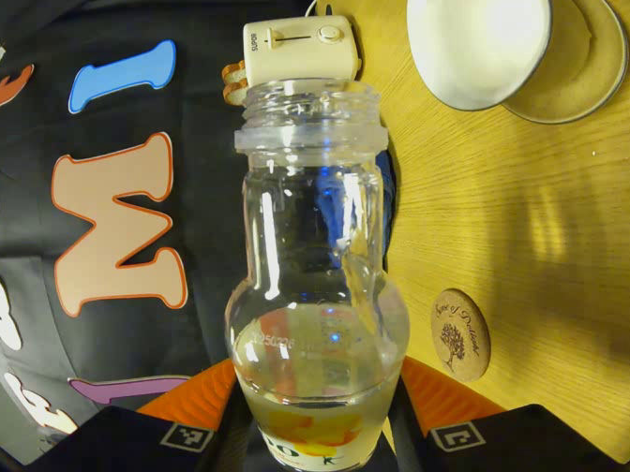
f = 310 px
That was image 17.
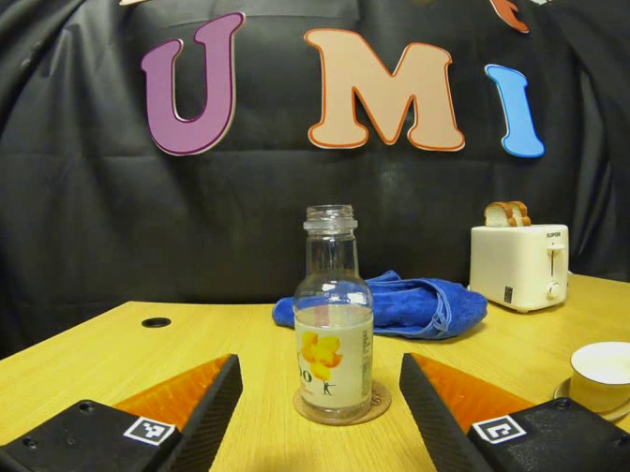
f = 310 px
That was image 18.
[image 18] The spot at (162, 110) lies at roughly 481 millimetres from the camera.
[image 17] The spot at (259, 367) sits 78 millimetres from the camera.
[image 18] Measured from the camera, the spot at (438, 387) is 108 millimetres away.
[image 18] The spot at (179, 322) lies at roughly 446 millimetres from the camera.
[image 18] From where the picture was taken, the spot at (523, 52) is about 515 millimetres away.
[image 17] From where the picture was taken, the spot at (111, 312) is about 449 millimetres away.
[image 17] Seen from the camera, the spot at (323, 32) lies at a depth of 290 millimetres.
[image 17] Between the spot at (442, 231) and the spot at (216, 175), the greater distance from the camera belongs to the spot at (216, 175).
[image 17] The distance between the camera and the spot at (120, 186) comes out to 441 millimetres.
